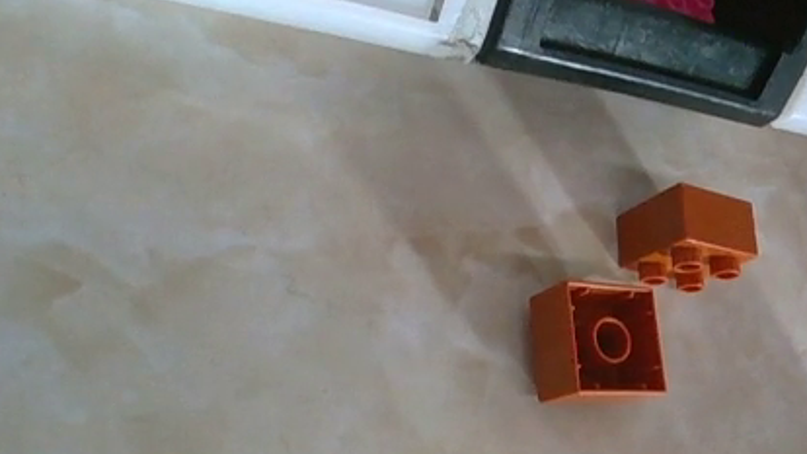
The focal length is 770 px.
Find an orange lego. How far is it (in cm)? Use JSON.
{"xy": [689, 234], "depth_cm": 23.0}
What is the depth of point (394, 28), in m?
0.202
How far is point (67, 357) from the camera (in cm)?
16.9
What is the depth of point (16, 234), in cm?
17.1
